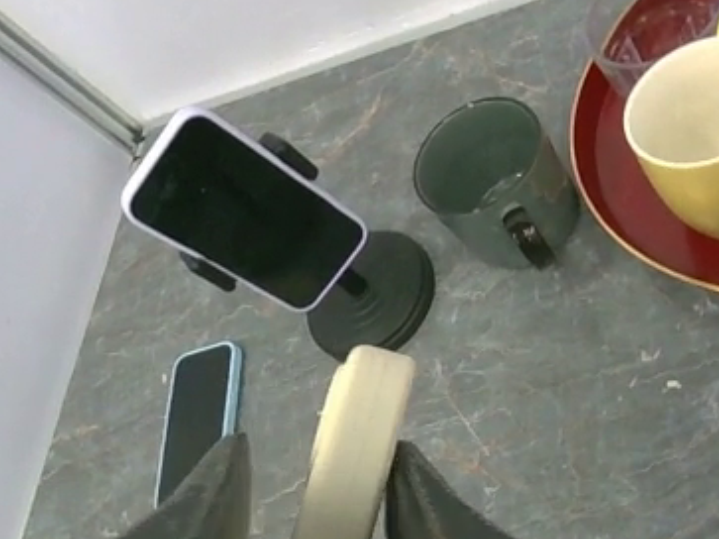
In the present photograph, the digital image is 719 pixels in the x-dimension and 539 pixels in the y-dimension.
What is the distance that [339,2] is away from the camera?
30.33 inches

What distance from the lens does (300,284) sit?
0.50m

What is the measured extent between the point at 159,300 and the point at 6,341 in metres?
0.20

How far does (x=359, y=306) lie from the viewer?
60.1 cm

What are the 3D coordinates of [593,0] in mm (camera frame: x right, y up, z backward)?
(185, 212, -645)

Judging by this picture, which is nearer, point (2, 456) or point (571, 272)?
point (571, 272)

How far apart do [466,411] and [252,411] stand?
0.20 m

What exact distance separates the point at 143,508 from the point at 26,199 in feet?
1.35

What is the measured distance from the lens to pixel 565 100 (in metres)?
0.61

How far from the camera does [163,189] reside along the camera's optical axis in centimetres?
42.8

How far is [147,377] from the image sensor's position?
0.73m

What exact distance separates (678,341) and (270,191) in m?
0.26

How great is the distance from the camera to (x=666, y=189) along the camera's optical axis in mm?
442

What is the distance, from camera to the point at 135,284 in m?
0.81

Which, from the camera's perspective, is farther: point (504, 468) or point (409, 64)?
point (409, 64)

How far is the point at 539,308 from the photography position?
0.54m

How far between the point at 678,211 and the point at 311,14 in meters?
0.45

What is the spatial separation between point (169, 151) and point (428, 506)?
0.35 m

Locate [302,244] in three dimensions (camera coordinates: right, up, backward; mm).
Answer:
(-36, 15, -487)

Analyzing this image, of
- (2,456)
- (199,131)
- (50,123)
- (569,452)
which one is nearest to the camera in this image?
(199,131)

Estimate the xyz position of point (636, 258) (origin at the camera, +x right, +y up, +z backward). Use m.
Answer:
(0.170, 0.006, -0.486)

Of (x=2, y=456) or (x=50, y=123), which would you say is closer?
(x=2, y=456)

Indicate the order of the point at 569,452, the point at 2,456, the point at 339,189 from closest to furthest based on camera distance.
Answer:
the point at 569,452 → the point at 339,189 → the point at 2,456
